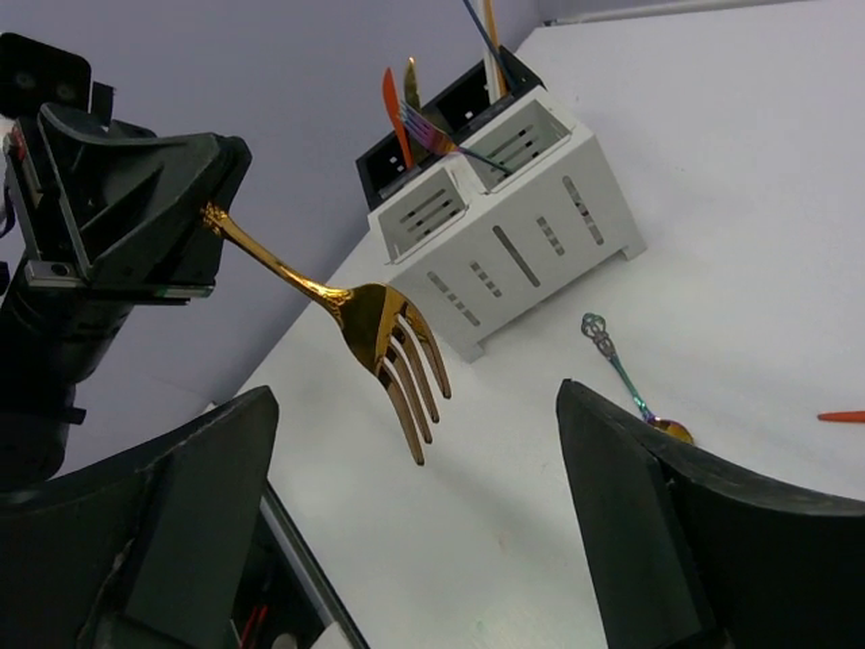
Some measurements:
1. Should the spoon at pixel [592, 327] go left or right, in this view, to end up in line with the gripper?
Left
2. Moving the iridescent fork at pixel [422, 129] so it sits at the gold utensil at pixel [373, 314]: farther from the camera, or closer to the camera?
Closer
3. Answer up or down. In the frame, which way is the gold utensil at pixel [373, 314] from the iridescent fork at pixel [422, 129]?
Down
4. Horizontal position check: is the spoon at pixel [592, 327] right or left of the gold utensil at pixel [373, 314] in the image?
Right
